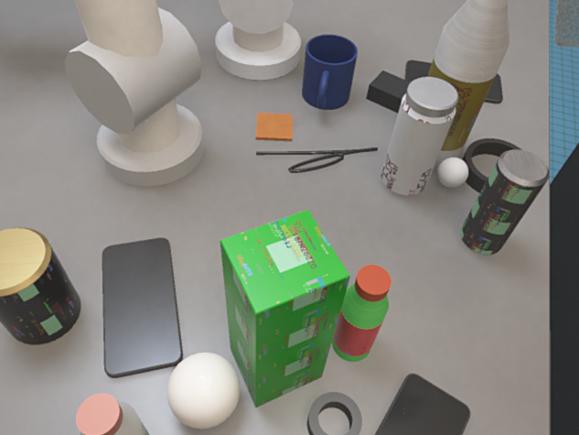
What's the camera depth reading for the ball at pixel 203,390? (in centimetres)
43.6
What's the camera's distance to the can at pixel 33,288? (in centimetres)
44.9
Ranking the mug at pixel 328,72 and the jar at pixel 419,135 by distance from the camera, which comes out farther?
mug
